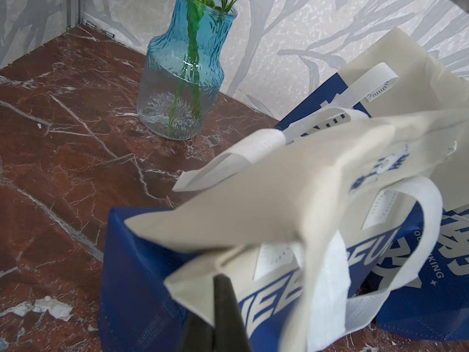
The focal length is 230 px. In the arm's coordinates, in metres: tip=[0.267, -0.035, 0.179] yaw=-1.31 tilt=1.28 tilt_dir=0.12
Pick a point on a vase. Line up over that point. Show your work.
Vase: at (183, 72)
Spot straight below the gripper: (215, 288)
Error right in the image ≈ -0.021 m
Error up in the image ≈ 0.278 m
Image right, in the arm's axes = (cos(yaw), sin(yaw)) = (cos(-1.31), sin(-1.31)) = (0.258, -0.966)
Image up, in the arm's axes = (-sin(yaw), cos(yaw)) = (0.966, 0.258)
Move = error right · image right + error up · image up = -0.021 · (0.258, -0.966) + 0.278 · (0.966, 0.258) = (0.263, 0.092) m
New position = tip + move = (0.267, -0.035) + (0.263, 0.092) = (0.530, 0.057) m
Distance to move = √(0.263² + 0.092²) = 0.279 m
Lined up before the move (within 0.02 m)? 0.279 ≥ 0.02, so no
